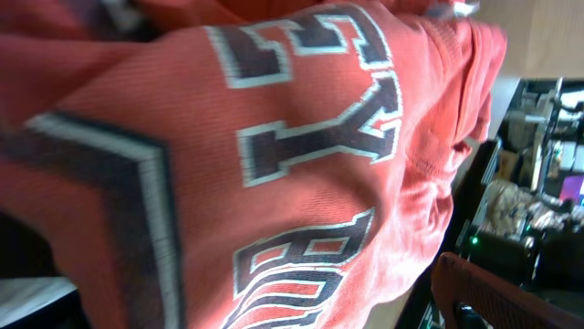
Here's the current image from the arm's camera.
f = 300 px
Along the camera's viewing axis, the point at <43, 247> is 0.074 metres out.
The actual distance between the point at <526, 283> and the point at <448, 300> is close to 0.332 metres.
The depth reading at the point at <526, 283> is 0.325 metres.
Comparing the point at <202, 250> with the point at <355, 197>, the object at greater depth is the point at <355, 197>.
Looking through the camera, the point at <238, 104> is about 0.068 metres away.
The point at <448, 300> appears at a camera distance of 0.087 metres.
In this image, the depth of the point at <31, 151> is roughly 0.057 metres.
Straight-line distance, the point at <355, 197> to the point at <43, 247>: 0.085 metres.
